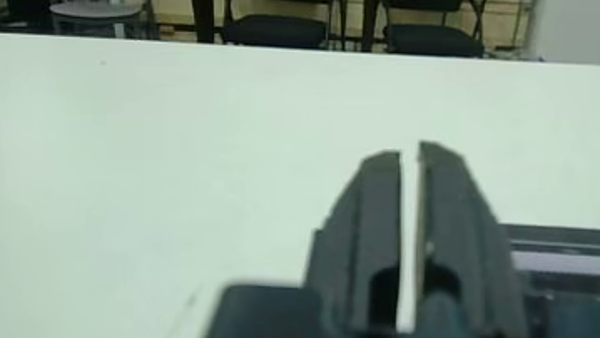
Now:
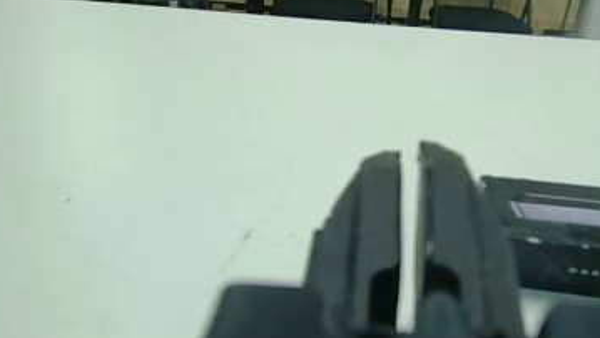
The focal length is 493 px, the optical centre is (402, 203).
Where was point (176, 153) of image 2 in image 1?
[113, 205]
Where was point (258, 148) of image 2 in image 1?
[204, 194]
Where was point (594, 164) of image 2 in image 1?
[552, 196]
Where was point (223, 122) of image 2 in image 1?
[166, 167]
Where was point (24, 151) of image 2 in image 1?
out of view
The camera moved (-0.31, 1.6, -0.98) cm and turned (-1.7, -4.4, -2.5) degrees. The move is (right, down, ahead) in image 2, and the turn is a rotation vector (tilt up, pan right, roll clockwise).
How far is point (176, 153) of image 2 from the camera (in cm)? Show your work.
In image 1: (113, 205)
Lens distortion: small
With the camera's turn undone = (113, 205) rotated by (1.7, 4.4, 2.5) degrees = (162, 179)
Parallax in y = 179 - 153 = 26 px
Pixels from centre = 179 - 203 = -24 px
Depth = (focal length * move down - pixels from centre * move ahead) / parallax = (493 * 1.6 - (-24) * (-0.98)) / 26 = (788.8 - 23.52) / 26 = 765.28 / 26 = 29.4 cm
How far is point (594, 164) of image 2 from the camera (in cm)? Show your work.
In image 1: (552, 196)
Lens distortion: small
With the camera's turn undone = (552, 196) rotated by (1.7, 4.4, 2.5) degrees = (595, 189)
Parallax in y = 189 - 164 = 25 px
Pixels from centre = 189 - 203 = -14 px
Depth = (focal length * move down - pixels from centre * move ahead) / parallax = (493 * 1.6 - (-14) * (-0.98)) / 25 = (788.8 - 13.72) / 25 = 775.08 / 25 = 31.0 cm
